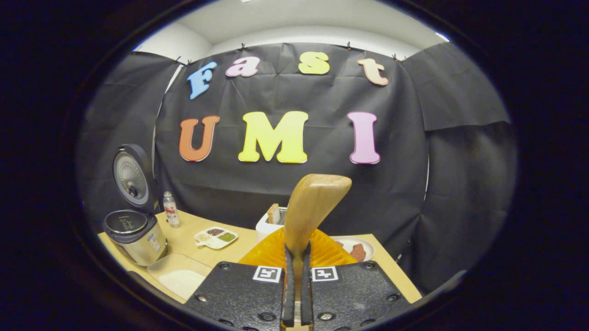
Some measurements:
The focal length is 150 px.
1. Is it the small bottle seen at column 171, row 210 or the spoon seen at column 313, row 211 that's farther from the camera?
I think the small bottle.
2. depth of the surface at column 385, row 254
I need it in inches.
It's about 14.8 in away.
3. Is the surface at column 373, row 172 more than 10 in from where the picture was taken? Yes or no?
Yes.
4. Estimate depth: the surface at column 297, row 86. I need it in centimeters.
Looks like 72.0 cm.
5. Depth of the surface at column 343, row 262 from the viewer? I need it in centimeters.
Close to 7.1 cm.
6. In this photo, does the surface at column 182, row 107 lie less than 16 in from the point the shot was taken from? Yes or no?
No.
